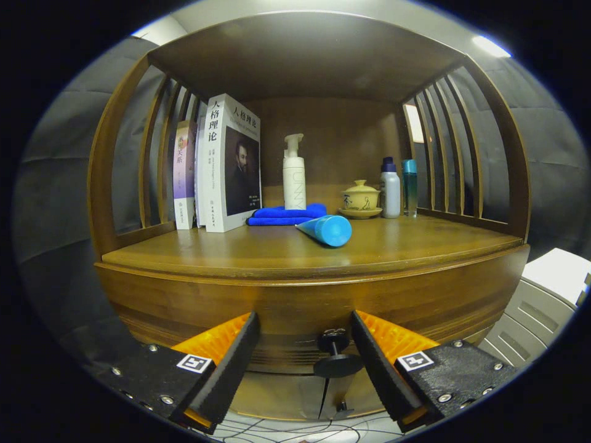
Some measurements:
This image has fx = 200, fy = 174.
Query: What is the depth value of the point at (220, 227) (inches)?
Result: 11.5 in
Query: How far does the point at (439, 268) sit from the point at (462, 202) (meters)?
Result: 0.243 m
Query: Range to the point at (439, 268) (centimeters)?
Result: 13.2 cm
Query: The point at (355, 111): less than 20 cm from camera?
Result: nope
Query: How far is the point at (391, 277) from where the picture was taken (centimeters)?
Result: 13.2 cm
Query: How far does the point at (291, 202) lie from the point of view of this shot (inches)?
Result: 15.1 in
